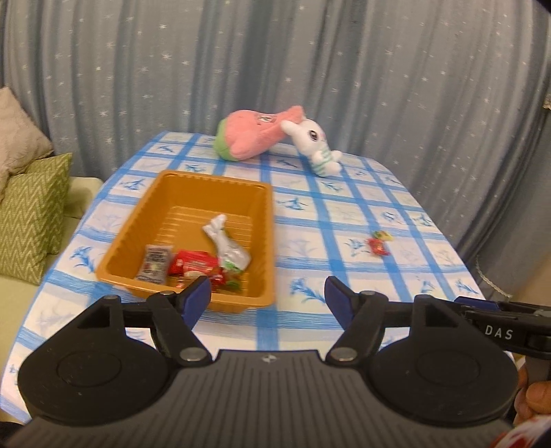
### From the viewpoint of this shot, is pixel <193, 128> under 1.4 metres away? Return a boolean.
True

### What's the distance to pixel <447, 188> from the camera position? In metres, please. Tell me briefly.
1.059 metres.

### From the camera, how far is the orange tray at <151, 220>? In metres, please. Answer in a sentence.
It's 0.390 metres away.

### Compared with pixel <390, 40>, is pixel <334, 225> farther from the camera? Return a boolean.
False

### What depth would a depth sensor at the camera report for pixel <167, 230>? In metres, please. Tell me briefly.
Estimated at 0.425 metres.

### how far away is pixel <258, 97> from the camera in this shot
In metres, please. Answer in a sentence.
Pixel <258, 97> sits about 0.878 metres away.

